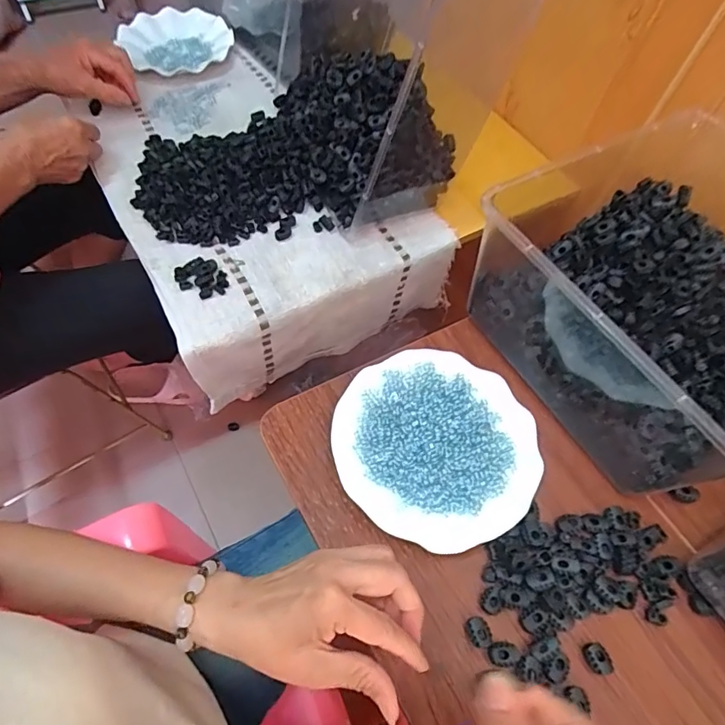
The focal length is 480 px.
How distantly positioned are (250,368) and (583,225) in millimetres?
415

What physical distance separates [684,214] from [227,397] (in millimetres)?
554

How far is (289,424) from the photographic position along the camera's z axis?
45.5cm

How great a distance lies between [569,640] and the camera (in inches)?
14.89

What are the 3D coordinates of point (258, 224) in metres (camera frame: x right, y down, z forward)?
(-0.134, -0.174, 0.605)

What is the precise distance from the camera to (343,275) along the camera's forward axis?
581 mm

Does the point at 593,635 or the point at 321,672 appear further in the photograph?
the point at 593,635

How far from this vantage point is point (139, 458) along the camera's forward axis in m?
0.885

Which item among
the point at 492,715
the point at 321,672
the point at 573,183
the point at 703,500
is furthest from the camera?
the point at 573,183

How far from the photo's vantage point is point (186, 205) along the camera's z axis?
59.2 cm

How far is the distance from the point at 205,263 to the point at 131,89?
0.316 meters

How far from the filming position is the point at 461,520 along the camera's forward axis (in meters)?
0.404

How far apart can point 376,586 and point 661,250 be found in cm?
44.1

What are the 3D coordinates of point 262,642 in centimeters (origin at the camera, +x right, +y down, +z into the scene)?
(-6.3, 17.5, 28.3)

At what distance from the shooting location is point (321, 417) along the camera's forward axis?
1.520ft

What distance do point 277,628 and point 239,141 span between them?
1.953 ft

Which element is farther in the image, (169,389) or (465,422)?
(169,389)

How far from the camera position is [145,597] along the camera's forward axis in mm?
306

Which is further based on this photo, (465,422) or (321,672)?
(465,422)

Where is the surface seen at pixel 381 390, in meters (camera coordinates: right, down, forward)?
(0.016, 0.027, 0.457)

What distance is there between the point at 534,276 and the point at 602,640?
33.6 cm

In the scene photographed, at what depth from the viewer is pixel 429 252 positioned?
2.054ft

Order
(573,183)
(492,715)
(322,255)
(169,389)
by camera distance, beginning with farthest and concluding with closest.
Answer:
(169,389), (573,183), (322,255), (492,715)
